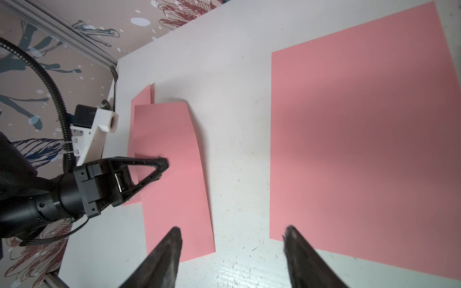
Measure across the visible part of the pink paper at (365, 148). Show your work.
Real size ≈ 29.6 cm
Opposite edges: (365, 23), (365, 259)
Size in pixels = 259 - 23 = 236 px
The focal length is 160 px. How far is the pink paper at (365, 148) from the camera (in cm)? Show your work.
Depth = focal length × real size / size in pixels = 160 × 29.6 / 236 = 20.1 cm
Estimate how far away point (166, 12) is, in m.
0.484
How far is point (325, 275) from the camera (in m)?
0.067
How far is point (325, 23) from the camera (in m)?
0.269
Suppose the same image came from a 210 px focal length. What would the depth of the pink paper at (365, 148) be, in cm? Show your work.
Depth = focal length × real size / size in pixels = 210 × 29.6 / 236 = 26.3 cm
